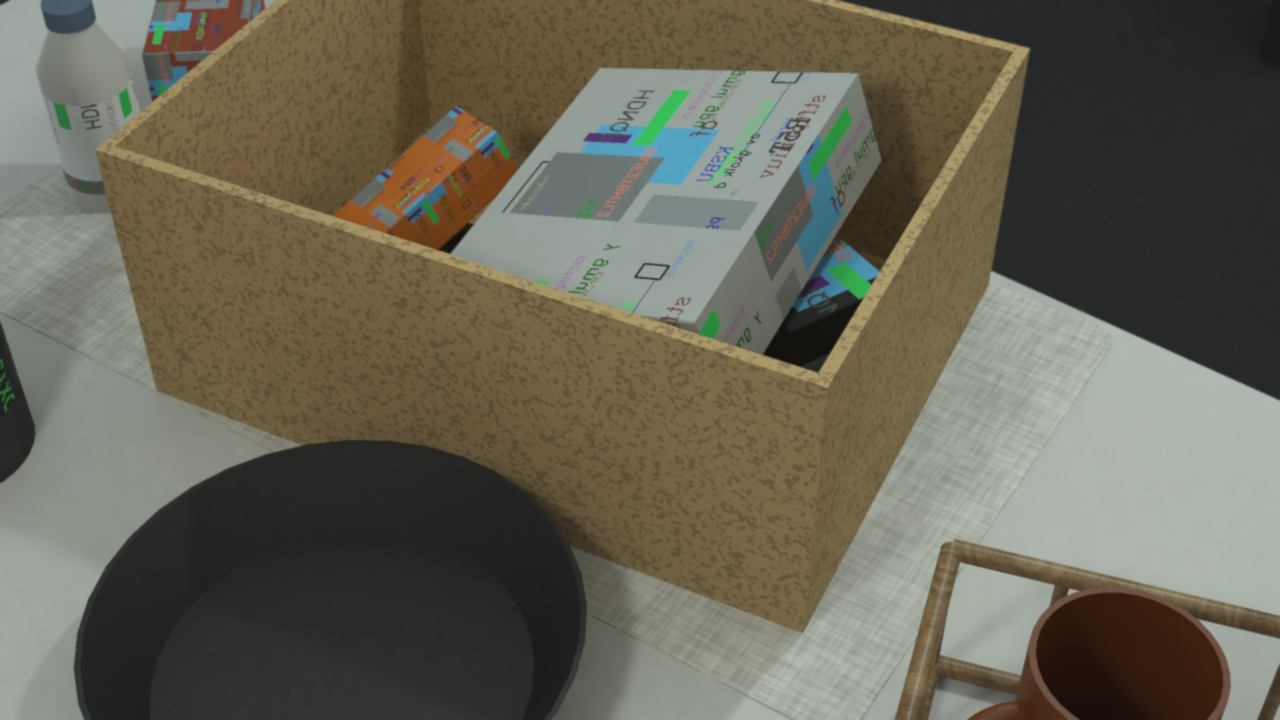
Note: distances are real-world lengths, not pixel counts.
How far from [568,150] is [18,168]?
41.8 cm

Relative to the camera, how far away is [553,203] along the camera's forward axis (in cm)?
95.1

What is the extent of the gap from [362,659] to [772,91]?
374mm

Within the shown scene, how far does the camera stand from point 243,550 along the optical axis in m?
0.92

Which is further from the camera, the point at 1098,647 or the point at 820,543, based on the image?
the point at 820,543

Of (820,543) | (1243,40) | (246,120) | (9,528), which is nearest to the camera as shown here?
(820,543)

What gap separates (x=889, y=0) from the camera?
2.90m

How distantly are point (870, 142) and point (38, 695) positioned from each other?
52.0 cm

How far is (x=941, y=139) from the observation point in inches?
40.30

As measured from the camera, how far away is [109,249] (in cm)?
111.0

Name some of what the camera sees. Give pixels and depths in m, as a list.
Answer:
- bottle [83,94]: 1.076 m

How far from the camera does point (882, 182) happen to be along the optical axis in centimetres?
106.2

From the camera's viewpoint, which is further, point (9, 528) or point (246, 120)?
point (246, 120)

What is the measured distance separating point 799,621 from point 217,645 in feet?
0.95

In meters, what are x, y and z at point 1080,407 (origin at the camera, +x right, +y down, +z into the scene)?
(0.251, 0.027, 1.007)

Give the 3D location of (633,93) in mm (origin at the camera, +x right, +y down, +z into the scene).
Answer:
(-4, -152, 1011)

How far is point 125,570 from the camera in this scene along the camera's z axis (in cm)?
86.7

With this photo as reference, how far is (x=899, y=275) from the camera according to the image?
83.7 centimetres
